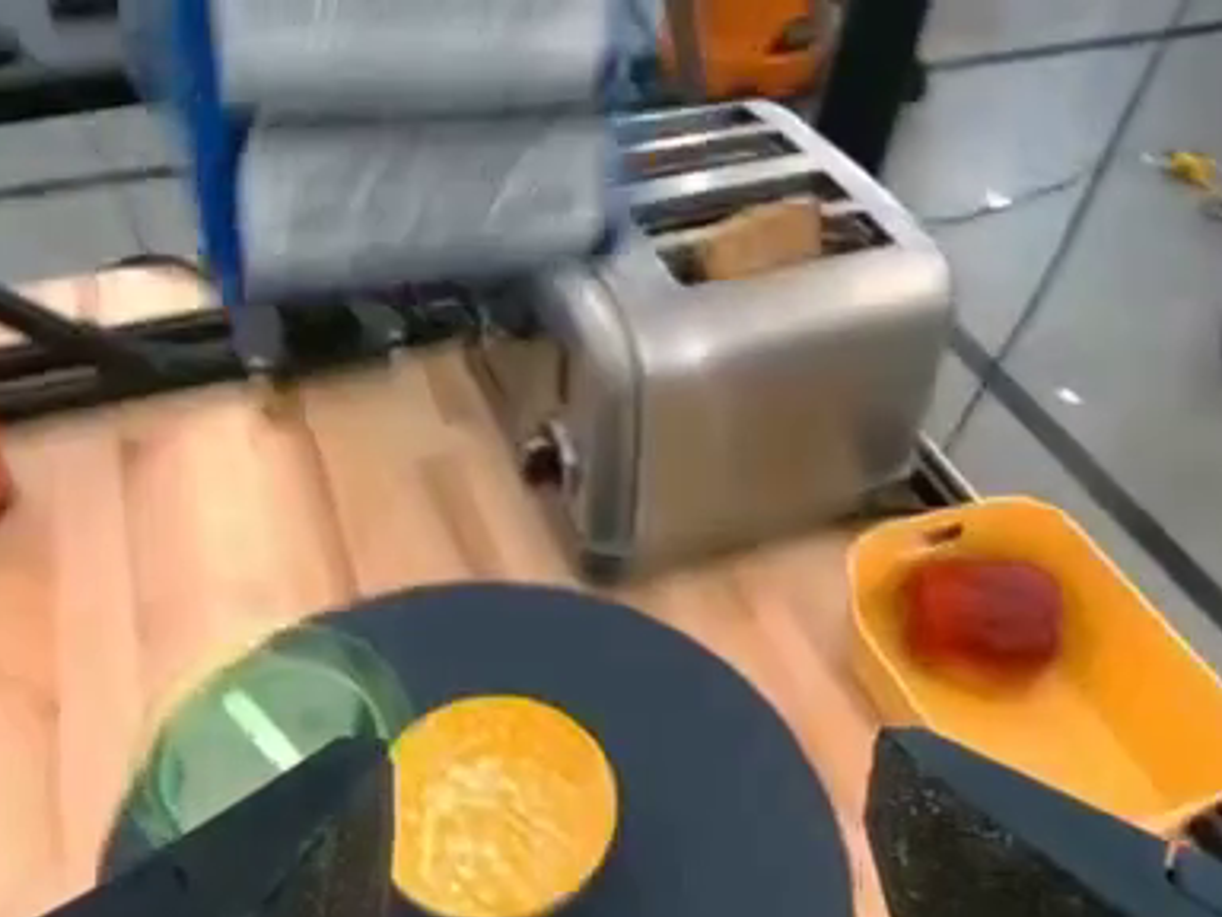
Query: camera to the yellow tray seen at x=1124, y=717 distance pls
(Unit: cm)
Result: approximately 56.9 cm
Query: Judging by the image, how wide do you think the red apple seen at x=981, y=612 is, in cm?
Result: approximately 8.4 cm
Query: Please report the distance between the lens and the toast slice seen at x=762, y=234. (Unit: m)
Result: approximately 0.585 m
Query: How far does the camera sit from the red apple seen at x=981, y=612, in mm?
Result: approximately 575 mm
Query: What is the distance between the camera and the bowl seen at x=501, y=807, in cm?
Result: approximately 50.5 cm
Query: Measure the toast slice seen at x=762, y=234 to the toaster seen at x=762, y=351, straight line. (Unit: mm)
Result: approximately 73 mm
